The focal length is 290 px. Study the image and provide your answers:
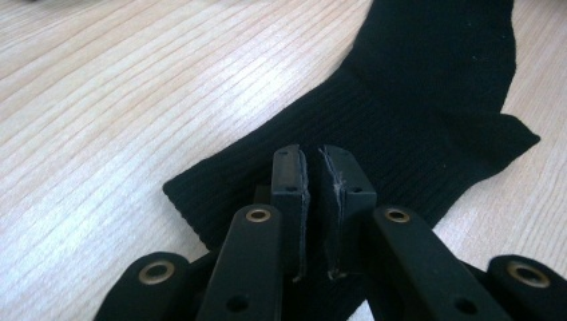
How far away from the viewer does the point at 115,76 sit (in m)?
0.123

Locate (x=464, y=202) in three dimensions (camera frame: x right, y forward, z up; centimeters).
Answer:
(7.5, 12.0, -1.7)

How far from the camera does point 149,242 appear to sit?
0.099 metres

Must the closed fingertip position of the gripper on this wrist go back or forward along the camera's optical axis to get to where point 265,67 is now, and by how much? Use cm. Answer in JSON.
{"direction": "forward", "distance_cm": 2.4}

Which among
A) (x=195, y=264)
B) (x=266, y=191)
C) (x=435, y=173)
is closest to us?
(x=195, y=264)

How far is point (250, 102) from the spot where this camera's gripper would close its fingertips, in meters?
0.044

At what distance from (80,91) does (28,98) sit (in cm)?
1.8

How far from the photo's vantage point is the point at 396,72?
140 mm

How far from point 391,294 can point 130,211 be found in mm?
88

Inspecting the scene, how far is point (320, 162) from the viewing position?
10.3 cm

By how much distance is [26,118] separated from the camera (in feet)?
0.361

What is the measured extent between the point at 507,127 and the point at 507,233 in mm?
45

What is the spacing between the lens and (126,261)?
0.096 metres

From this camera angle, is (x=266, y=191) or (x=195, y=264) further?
(x=266, y=191)

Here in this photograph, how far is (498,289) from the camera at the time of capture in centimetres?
5.5

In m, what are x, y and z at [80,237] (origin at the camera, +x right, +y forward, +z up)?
(-0.068, 0.097, -0.026)

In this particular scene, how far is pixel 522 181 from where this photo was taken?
13.4 cm

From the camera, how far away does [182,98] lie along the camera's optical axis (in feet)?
0.406

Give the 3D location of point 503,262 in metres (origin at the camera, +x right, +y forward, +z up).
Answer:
(0.044, 0.058, -0.021)

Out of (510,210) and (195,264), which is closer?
(195,264)

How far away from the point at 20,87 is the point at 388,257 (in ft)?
0.479

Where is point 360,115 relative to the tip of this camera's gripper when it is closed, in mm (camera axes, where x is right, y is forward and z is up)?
(22, 6, 26)

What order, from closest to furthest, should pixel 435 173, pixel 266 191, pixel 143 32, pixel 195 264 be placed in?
pixel 195 264 → pixel 266 191 → pixel 435 173 → pixel 143 32

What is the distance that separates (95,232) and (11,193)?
0.032 meters

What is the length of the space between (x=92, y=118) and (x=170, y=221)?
0.054 meters

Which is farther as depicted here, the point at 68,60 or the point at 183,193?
the point at 68,60

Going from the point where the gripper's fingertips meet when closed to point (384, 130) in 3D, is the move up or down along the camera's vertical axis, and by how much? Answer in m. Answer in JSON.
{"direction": "up", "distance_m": 0.020}
